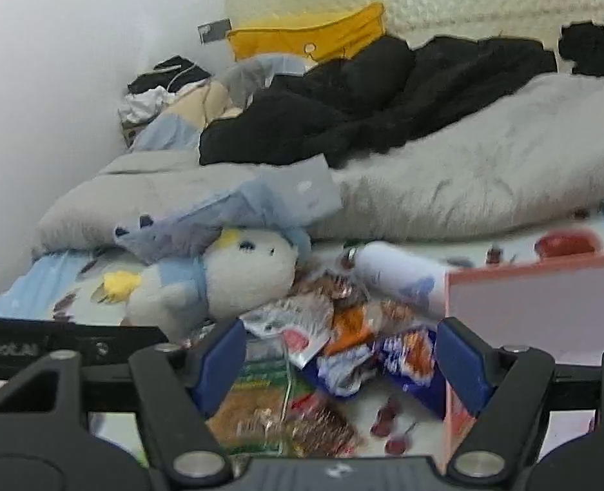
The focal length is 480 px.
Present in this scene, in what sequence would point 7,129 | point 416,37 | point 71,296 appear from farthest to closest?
point 416,37, point 7,129, point 71,296

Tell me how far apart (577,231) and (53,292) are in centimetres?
87.0

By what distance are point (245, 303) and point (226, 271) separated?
0.045m

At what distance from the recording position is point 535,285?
0.395m

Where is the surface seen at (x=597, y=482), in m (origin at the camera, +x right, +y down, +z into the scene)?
(0.037, 0.032, 0.047)

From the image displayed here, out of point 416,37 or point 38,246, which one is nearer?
point 38,246

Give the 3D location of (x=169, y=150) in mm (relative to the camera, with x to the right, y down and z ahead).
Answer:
(-384, -268, 1323)

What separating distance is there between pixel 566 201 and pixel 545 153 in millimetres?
93

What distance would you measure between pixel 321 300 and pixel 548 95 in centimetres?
59.6

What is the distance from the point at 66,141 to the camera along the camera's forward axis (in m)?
1.594

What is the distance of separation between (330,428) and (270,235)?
27.0 centimetres

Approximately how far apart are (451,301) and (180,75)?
179.3cm

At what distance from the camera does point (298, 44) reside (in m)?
1.766

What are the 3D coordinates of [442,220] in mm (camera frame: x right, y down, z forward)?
(192, -33, 638)

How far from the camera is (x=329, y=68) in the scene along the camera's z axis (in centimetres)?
101.8

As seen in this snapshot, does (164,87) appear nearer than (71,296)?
No

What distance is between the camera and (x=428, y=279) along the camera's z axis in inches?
20.31

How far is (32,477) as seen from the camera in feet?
0.168

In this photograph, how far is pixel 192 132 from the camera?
1.393 metres

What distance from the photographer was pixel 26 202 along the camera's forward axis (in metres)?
1.406

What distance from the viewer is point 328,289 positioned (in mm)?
576

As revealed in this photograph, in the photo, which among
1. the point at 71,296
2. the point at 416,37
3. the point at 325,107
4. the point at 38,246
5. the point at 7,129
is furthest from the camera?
the point at 416,37
